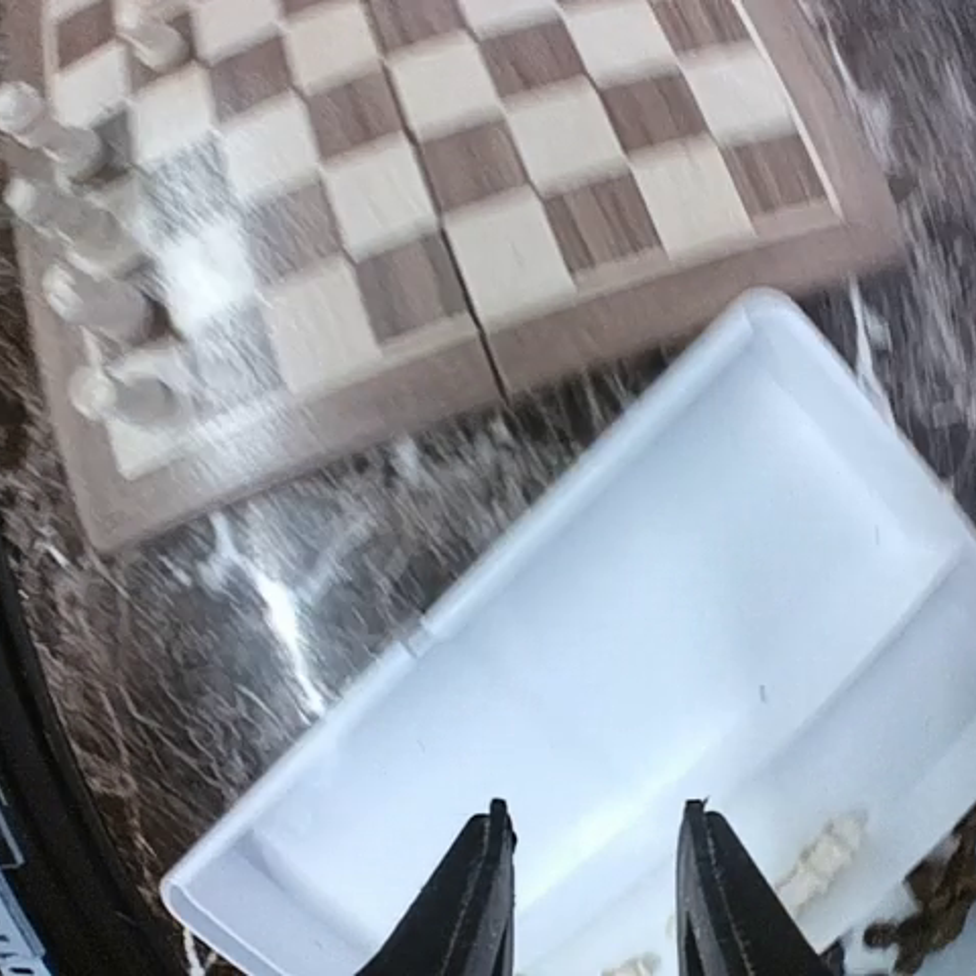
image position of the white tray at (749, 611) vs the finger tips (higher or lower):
higher
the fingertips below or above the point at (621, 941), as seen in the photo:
above
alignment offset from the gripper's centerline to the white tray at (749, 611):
5cm to the right; 5cm down
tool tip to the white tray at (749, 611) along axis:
13cm
